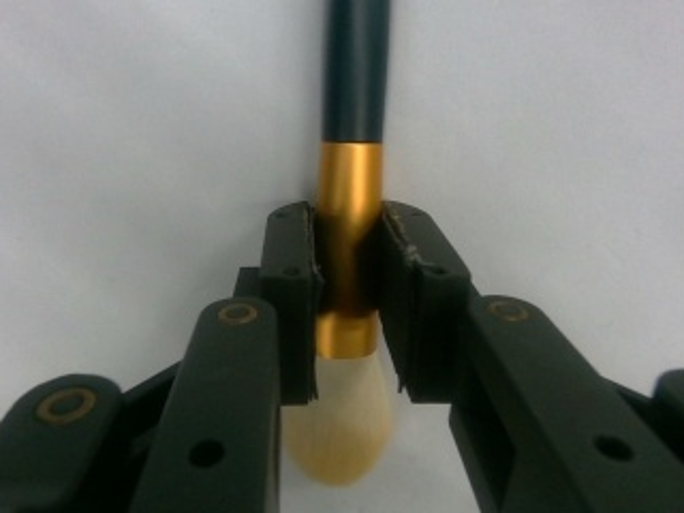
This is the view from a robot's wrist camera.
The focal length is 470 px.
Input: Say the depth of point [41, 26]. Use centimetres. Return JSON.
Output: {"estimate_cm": 9.3}
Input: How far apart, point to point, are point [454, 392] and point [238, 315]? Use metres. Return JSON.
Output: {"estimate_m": 0.038}
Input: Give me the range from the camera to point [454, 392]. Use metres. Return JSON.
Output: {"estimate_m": 0.079}
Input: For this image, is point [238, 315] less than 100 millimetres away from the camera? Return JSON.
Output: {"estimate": true}
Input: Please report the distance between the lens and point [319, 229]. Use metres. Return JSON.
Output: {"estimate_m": 0.089}
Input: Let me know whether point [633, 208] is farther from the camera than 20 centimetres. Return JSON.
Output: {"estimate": false}
